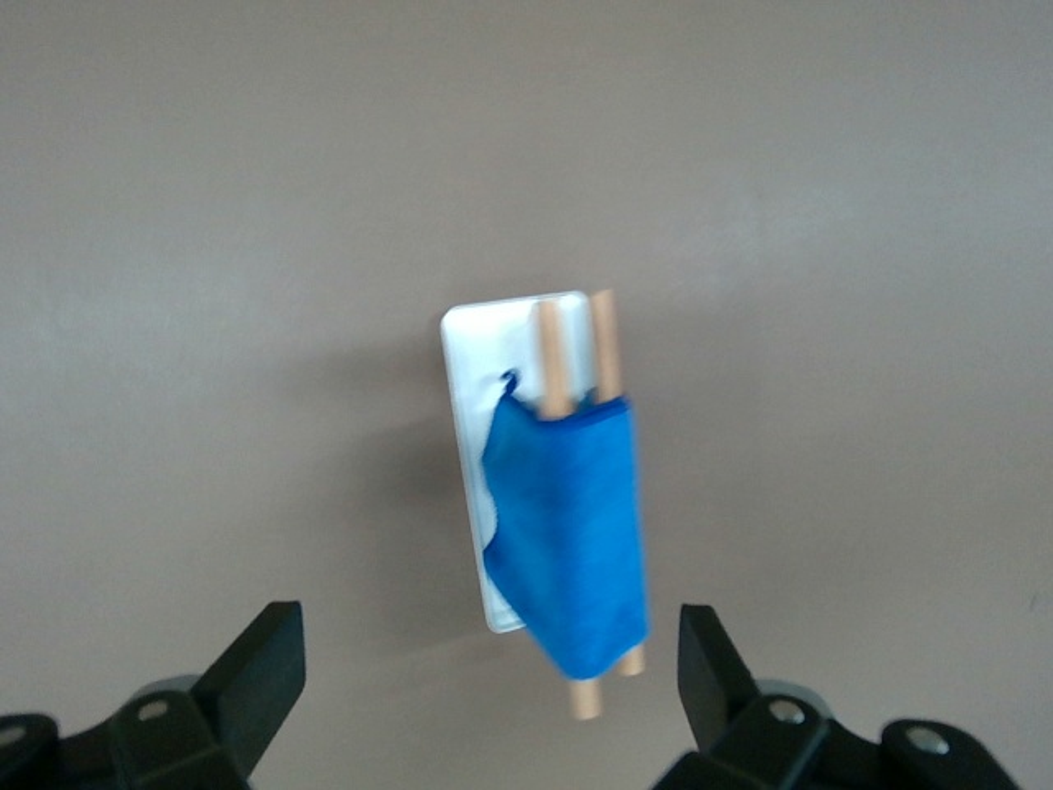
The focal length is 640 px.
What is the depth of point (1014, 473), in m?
0.61
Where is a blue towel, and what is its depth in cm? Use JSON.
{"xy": [565, 555], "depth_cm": 35.6}
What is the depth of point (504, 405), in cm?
38.6
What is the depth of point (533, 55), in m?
0.45
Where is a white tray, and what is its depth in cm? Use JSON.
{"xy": [487, 338], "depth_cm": 45.7}
